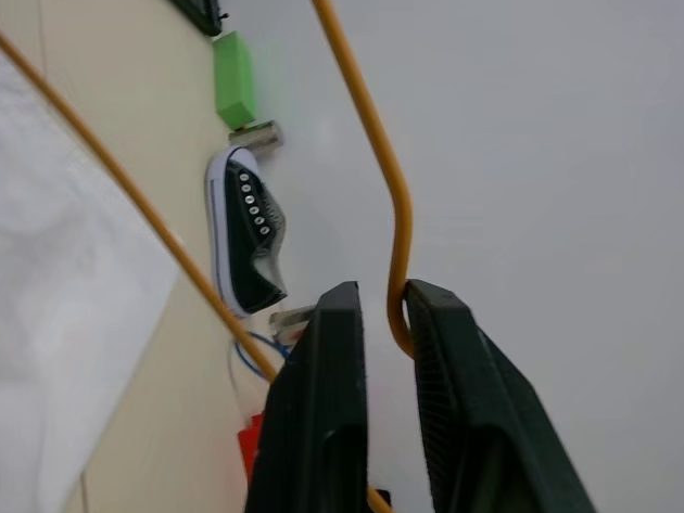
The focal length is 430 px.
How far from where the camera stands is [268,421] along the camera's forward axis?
0.211ft

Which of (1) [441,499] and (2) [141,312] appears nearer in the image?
(1) [441,499]

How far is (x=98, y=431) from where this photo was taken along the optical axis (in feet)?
0.945

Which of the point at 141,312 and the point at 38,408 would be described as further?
the point at 141,312

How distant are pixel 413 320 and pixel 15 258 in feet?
0.924

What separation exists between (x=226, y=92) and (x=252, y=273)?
327 mm

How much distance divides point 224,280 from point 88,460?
0.247 meters

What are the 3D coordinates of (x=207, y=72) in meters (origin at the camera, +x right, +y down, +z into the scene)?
(-0.212, -0.292, 0.674)

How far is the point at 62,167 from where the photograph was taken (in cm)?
32.9

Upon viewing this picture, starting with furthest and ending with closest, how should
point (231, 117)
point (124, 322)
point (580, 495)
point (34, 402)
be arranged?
point (231, 117) > point (124, 322) > point (34, 402) > point (580, 495)

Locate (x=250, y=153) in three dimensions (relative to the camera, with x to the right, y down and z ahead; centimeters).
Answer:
(-13.3, -14.9, 62.3)

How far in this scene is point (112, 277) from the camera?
34.2 cm

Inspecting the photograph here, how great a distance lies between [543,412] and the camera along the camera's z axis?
2.47 inches

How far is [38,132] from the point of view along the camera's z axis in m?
0.318

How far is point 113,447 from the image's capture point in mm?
304

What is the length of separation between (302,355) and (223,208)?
49.1cm

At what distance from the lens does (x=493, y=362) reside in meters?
0.068

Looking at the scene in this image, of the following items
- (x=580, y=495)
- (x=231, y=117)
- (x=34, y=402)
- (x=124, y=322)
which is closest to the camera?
(x=580, y=495)

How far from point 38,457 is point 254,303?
275 millimetres

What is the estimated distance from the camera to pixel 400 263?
100mm

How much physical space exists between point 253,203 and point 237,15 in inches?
16.47

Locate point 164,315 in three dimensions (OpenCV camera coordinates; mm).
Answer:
(-167, 55, 403)
